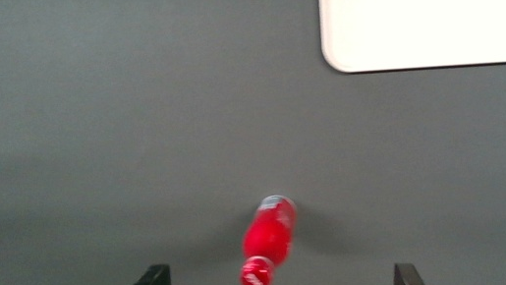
- the bottle seen at column 268, row 236 left/right of gripper: left
- the bottle seen at column 268, row 236 axial distance ahead of gripper: 23.2 centimetres
